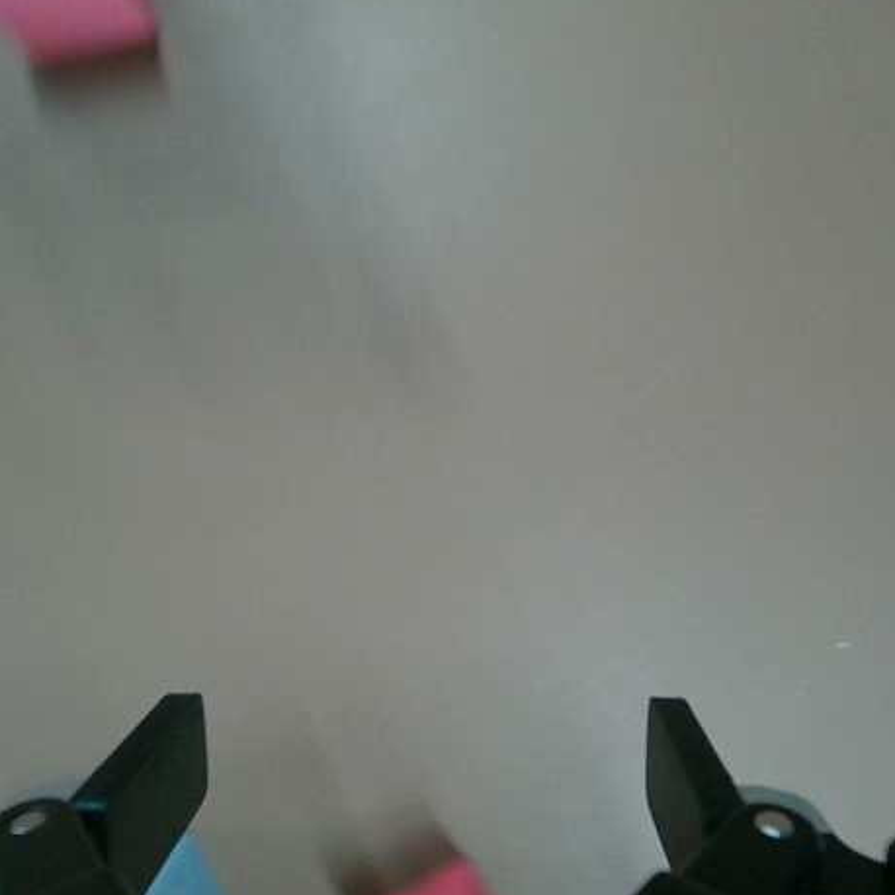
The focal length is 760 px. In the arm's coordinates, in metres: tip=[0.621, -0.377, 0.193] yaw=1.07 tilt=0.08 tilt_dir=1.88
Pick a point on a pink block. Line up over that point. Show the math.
Pink block: pixel (61, 16)
Spot straight below the gripper: (430, 571)
Offset right in the picture ~ -0.152 m
Offset up in the picture ~ 0.250 m
Picture right, in the arm's axes = (cos(yaw), sin(yaw)) = (cos(1.07), sin(1.07)) = (0.480, 0.877)
Picture up, in the arm's axes = (-sin(yaw), cos(yaw)) = (-0.877, 0.480)
Move = offset right * picture right + offset up * picture up = -0.152 * (0.480, 0.877) + 0.250 * (-0.877, 0.480) = (-0.292, -0.013) m
New position = tip + move = (0.621, -0.377) + (-0.292, -0.013) = (0.329, -0.390) m
Distance to move = sqrt((-0.292)**2 + (-0.013)**2) = 0.292 m
Already lined up (within 0.02 m)? 0.292 >= 0.02, so no
